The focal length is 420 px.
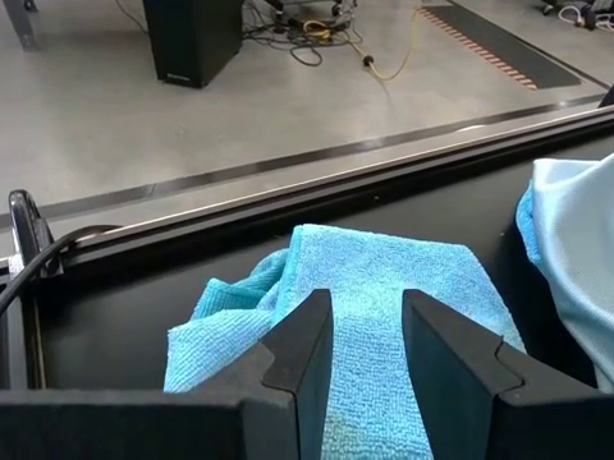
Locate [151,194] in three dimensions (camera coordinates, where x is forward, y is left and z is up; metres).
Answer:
(1.575, 0.575, 0.130)

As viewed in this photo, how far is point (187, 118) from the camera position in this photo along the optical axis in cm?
196.4

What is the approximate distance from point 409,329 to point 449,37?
11.050ft

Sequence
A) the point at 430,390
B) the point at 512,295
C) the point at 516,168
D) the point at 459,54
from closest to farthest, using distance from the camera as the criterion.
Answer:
the point at 430,390
the point at 512,295
the point at 516,168
the point at 459,54

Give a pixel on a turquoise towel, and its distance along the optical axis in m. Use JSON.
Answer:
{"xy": [380, 276], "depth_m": 0.226}

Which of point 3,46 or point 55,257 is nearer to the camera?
point 55,257

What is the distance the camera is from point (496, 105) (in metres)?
2.296

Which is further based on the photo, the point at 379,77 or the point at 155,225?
the point at 379,77

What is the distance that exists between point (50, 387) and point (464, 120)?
7.409 feet

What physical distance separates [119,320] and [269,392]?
0.721 ft

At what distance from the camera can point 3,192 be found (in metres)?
1.542

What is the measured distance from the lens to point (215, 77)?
225.6 centimetres

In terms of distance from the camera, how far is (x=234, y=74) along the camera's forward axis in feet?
7.543

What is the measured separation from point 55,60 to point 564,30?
3708 mm

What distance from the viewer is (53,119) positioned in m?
1.884

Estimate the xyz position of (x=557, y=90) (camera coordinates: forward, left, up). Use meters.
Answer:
(2.513, -1.579, 0.884)

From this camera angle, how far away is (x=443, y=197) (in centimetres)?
35.3

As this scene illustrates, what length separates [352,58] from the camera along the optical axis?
8.454 ft
